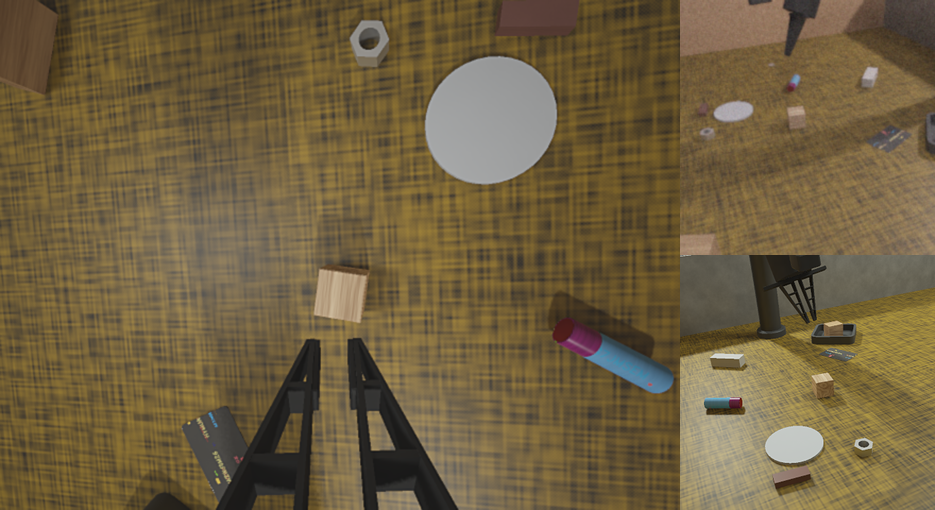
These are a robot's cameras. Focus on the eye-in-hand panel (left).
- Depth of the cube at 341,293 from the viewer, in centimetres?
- ~21.8 centimetres
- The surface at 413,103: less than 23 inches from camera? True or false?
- True
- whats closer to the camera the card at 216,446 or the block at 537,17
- The block
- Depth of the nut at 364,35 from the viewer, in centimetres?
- ~23.2 centimetres
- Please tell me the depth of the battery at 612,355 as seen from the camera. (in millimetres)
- ~206 millimetres
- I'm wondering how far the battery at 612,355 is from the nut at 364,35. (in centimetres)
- ~29.3 centimetres
